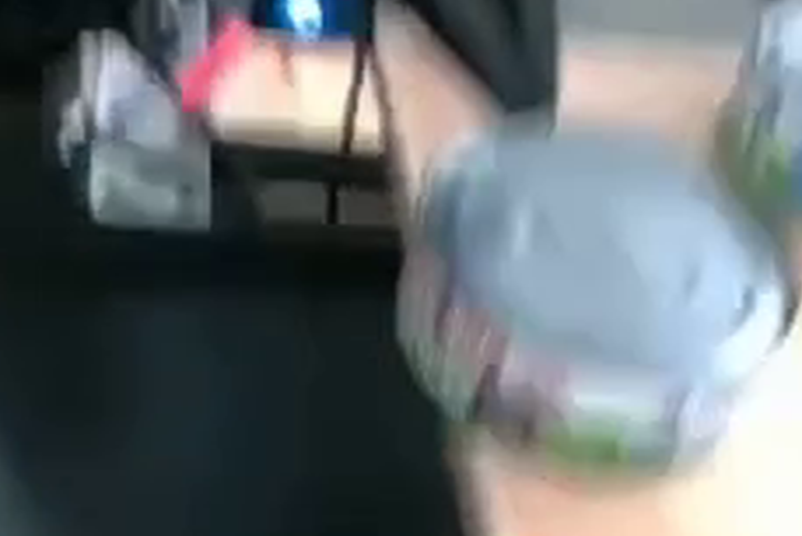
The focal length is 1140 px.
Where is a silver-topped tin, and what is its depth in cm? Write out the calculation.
Pixel: (600, 292)
Edge pixels: (418, 235), (770, 352)
Size in the image = sqrt((770 - 418)^2 + (352 - 235)^2) = 371 px
Physical size ≈ 7.7 cm
Distance = focal length * physical size / size in the image = 1140 * 7.7 / 371 = 23.7 cm
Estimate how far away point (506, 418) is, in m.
0.240
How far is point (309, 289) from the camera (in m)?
0.491
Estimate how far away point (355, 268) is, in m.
0.504
